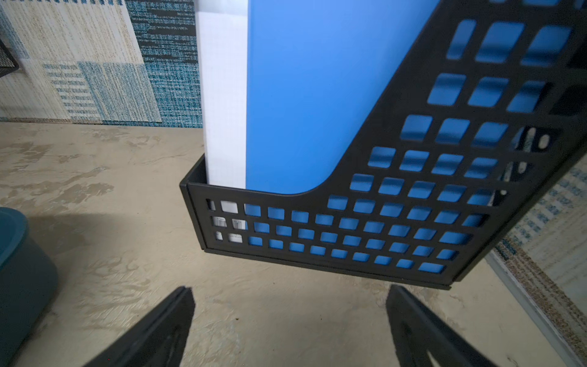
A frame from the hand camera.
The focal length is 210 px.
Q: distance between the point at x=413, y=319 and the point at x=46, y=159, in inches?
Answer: About 20.6 inches
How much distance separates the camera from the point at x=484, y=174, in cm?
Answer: About 13.5 centimeters
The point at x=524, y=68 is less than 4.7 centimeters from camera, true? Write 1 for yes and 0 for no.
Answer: 0
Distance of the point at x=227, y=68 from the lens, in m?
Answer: About 0.152 meters
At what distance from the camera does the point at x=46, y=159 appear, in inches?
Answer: About 13.3 inches
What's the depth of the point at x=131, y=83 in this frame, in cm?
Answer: About 42.5 centimeters
